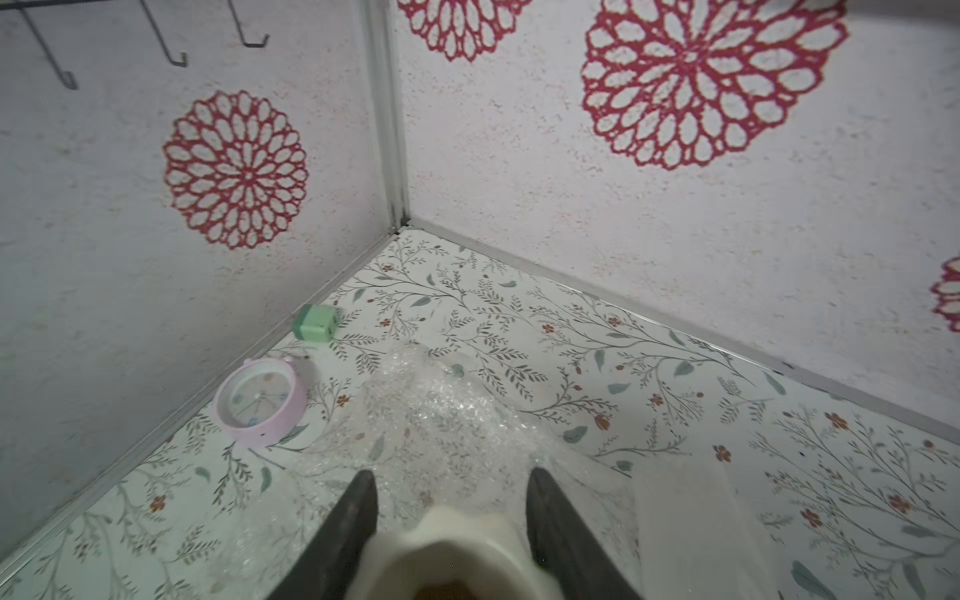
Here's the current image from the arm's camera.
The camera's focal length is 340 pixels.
If the gripper must move away from the pink alarm clock seen at column 258, row 407, should it shift left or right in this view?

right

If you push the pink alarm clock seen at column 258, row 407 sideways from its left side, as seen from the camera, does it move away from the gripper or toward the gripper?

toward the gripper

